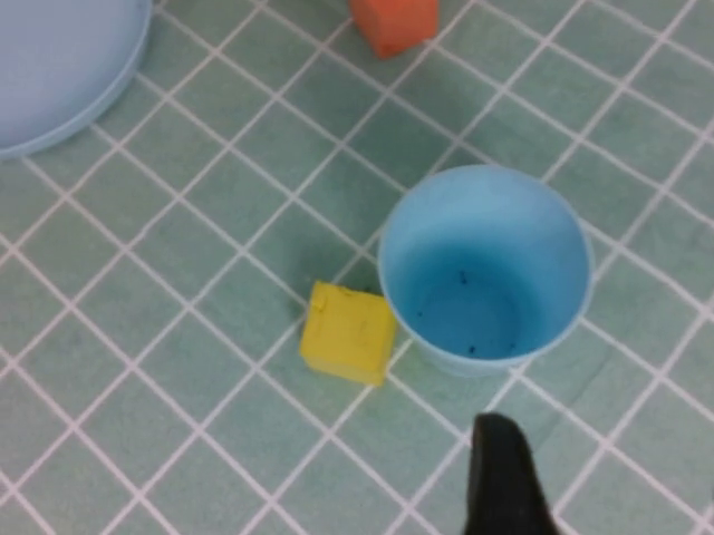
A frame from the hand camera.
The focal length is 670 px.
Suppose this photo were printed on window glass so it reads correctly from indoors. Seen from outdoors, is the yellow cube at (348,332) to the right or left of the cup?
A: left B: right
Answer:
B
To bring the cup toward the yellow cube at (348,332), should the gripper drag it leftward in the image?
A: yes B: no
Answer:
A
